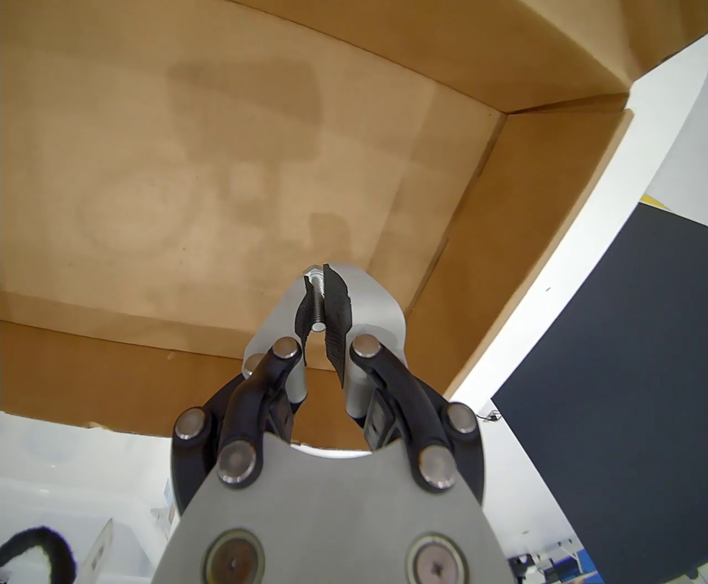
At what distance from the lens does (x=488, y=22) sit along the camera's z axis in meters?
0.075

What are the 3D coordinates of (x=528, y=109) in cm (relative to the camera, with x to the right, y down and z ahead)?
(9.4, -8.4, 11.9)

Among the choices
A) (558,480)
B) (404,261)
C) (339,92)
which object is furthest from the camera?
(558,480)

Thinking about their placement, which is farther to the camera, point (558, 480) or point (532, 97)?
point (558, 480)

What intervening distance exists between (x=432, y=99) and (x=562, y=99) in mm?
57

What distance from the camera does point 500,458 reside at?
1938mm

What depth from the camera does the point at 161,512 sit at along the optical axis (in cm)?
34.2

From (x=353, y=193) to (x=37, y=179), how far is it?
0.166 metres

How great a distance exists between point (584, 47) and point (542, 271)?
15.8 centimetres

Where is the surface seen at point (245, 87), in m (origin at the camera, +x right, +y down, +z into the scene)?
(-0.041, -0.091, 0.120)

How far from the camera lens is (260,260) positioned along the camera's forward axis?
165mm

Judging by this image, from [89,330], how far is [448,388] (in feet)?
0.762

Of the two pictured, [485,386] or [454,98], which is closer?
[454,98]

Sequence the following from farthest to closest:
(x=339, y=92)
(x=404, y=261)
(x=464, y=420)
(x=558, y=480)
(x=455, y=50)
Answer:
(x=558, y=480), (x=404, y=261), (x=339, y=92), (x=455, y=50), (x=464, y=420)

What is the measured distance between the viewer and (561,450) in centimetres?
65.4

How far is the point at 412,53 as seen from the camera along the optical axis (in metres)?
0.107

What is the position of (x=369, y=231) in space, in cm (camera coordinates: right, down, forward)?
(2.0, -3.1, 16.0)

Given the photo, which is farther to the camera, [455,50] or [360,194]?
[360,194]

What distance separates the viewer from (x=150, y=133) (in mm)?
127

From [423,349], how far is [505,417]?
0.949 m

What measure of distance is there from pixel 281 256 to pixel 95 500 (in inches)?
16.61

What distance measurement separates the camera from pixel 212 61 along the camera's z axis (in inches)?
4.50

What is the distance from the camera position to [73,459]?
0.263 meters
